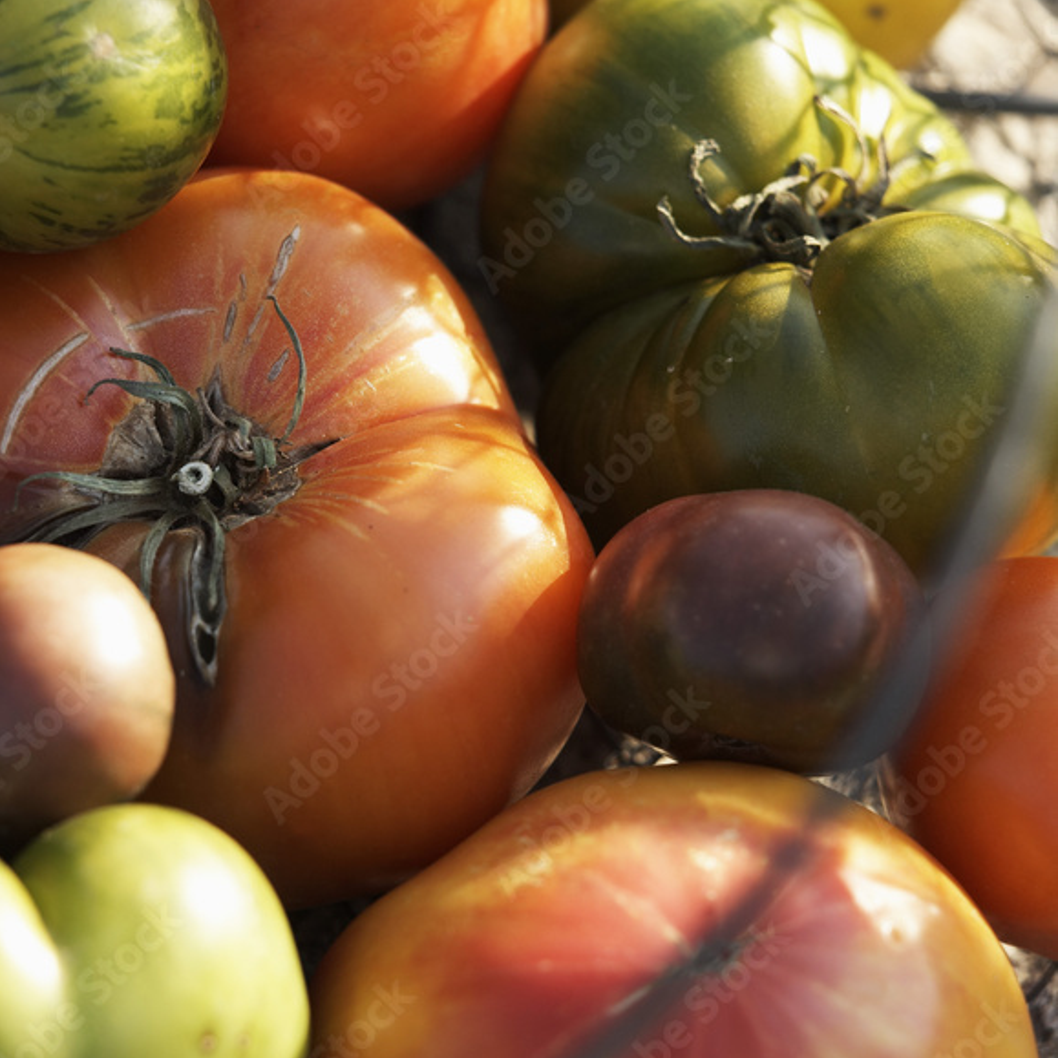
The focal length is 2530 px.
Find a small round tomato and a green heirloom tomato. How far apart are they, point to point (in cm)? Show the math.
Small round tomato: at (35, 68), depth ≈ 32.0 cm
Green heirloom tomato: at (689, 141), depth ≈ 37.5 cm
Offset across the image ≈ 8.8 cm
Depth offset = 37.5 - 32.0 = 5.5 cm
Straight-line distance = √(offset across the image² + depth offset²) = √(8.8² + 5.5²) = 10.4 cm
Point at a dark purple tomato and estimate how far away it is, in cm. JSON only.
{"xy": [751, 631], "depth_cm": 31.2}
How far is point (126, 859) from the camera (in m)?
0.287
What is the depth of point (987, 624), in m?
0.337
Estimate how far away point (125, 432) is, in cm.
33.6
